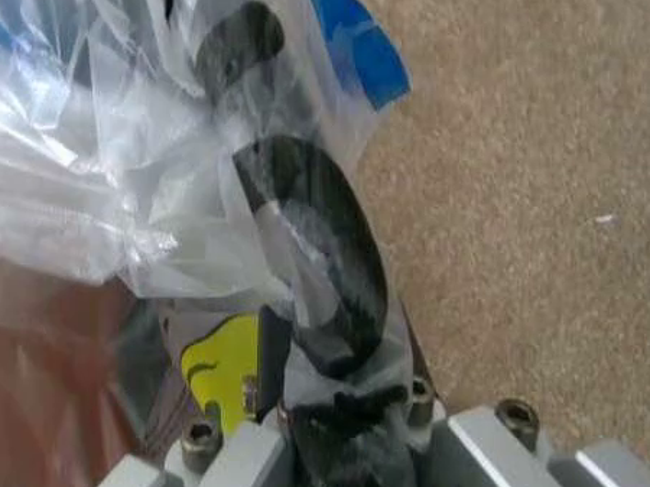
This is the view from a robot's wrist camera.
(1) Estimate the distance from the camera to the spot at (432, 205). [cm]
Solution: 33.5 cm
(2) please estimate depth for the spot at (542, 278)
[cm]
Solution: 30.9 cm
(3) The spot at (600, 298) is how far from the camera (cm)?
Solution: 29.8 cm
